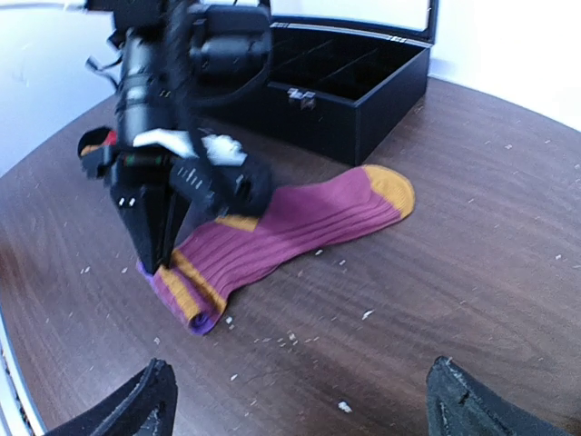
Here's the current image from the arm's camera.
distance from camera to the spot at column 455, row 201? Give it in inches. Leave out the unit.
10.8
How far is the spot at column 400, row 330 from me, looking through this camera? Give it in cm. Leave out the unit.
19.9
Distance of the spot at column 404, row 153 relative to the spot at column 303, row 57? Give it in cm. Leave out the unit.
22.7
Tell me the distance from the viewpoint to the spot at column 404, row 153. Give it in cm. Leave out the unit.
33.1
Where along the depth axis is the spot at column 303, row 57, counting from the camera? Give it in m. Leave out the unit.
0.429
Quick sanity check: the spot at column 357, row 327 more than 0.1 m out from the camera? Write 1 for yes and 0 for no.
1
